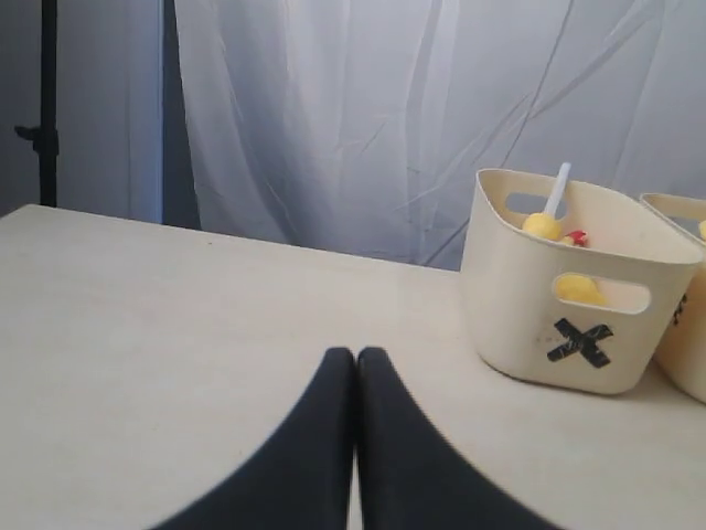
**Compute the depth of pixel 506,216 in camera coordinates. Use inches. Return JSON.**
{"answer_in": 26.7}

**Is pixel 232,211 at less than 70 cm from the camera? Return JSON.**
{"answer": false}

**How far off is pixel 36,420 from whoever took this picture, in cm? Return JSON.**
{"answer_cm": 37.9}

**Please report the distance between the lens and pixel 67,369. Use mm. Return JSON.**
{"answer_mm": 431}

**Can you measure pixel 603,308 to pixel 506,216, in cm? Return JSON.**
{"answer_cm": 23.8}

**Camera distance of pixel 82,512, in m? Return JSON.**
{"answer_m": 0.319}

